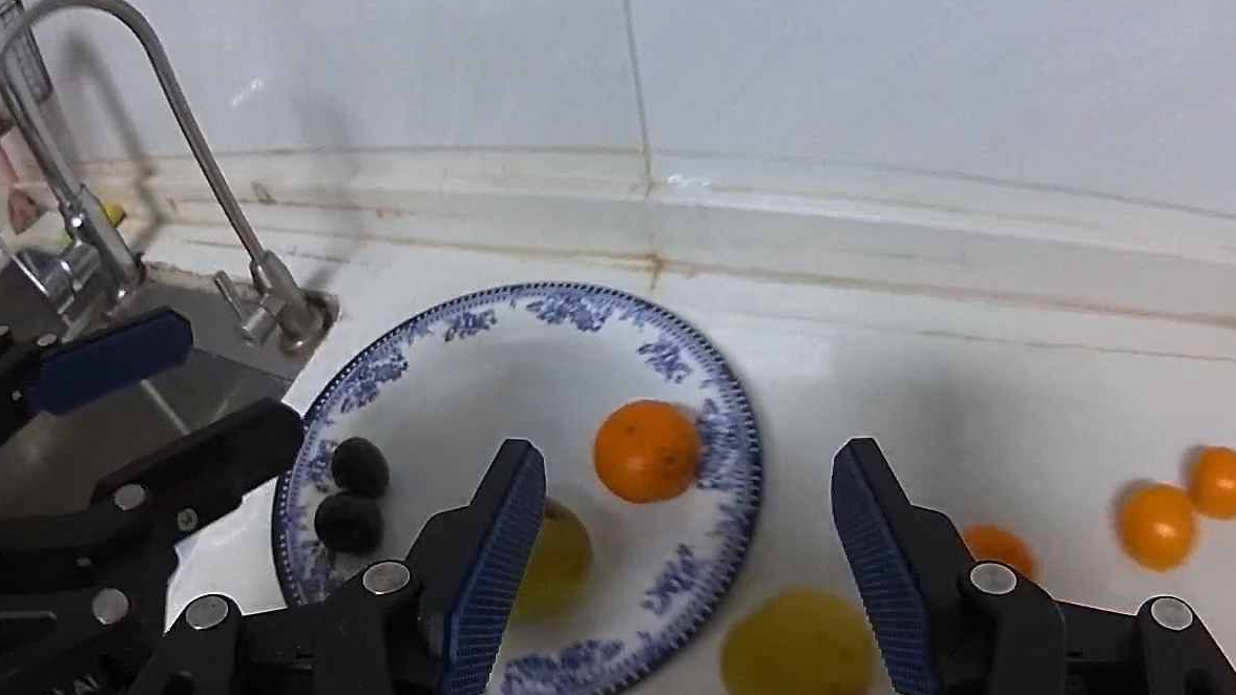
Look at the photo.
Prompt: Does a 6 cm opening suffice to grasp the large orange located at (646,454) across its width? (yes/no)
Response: Yes.

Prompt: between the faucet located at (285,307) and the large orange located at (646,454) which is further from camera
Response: The faucet.

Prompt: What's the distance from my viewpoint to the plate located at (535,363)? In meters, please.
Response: ~0.300 m.

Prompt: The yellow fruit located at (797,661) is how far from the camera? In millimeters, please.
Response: ~158 mm.

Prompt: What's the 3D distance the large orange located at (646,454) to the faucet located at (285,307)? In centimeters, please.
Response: ~25.5 cm.

